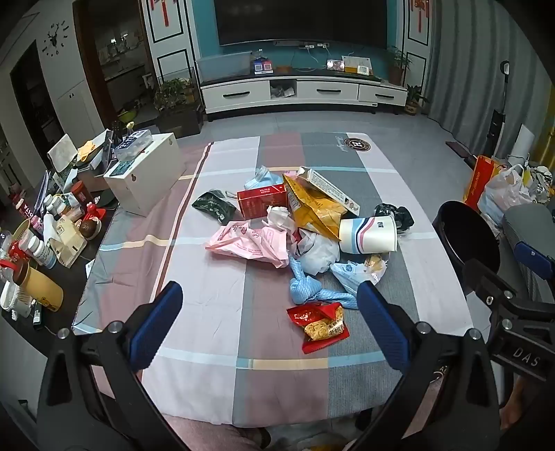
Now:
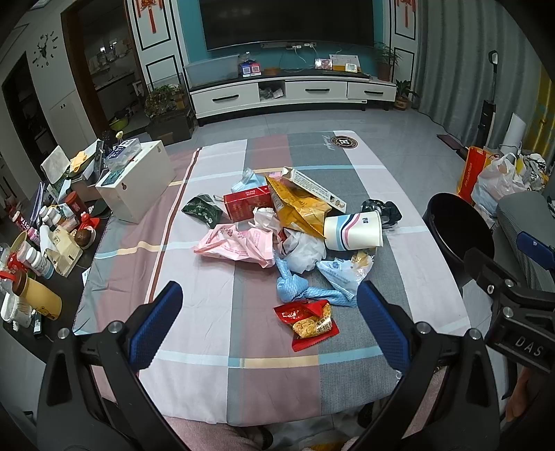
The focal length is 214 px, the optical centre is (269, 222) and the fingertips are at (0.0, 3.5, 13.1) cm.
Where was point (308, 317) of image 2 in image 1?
[320, 319]
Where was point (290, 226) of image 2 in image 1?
[305, 227]
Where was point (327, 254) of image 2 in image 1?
[341, 257]
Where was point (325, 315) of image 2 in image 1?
[338, 318]
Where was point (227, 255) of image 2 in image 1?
[239, 253]
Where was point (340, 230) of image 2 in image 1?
[355, 233]
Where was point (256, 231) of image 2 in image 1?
[269, 230]
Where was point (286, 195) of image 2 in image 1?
[303, 195]
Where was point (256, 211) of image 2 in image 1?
[270, 210]
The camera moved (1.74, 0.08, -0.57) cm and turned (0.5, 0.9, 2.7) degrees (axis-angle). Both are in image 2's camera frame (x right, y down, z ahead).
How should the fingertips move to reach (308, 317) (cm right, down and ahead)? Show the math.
Match in image 1: (320, 319)
Lens distortion: too large to triangulate
Depth by eye ~ 25.6 cm
Right of the camera ~ 5.1 cm
Down from the camera ~ 12.4 cm
From the fingertips = (right, down, depth) - fingertips = (5.1, 12.4, 25.6) - (0.0, 3.5, 13.1) = (5.1, 8.9, 12.5) cm
Between the fingers? no
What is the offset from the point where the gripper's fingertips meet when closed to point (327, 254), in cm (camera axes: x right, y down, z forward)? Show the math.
Match in image 1: (341, 257)
Lens distortion: too large to triangulate
Depth by eye ~ 33.7 cm
Right of the camera ~ 9.6 cm
Down from the camera ~ 5.3 cm
From the fingertips = (right, down, depth) - fingertips = (9.6, 5.3, 33.7) - (0.0, 3.5, 13.1) = (9.6, 1.8, 20.6) cm
Between the fingers? no
